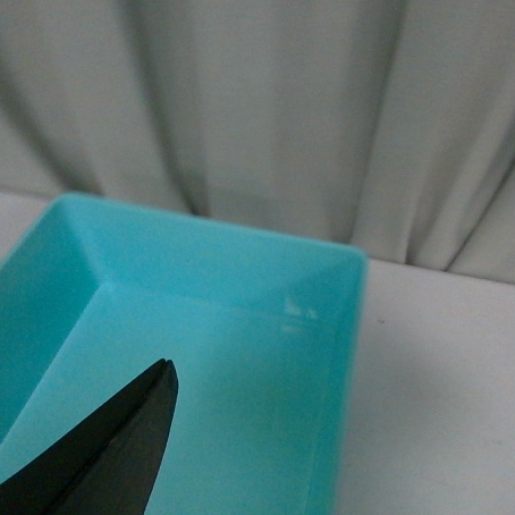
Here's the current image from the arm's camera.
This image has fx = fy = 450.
Prompt: How far does the TCP still need to travel forward to reach the level of the teal bin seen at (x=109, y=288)?
Response: around 27 centimetres

Prompt: side-to-side offset of the teal bin from fingertips
Response: 19 centimetres to the left

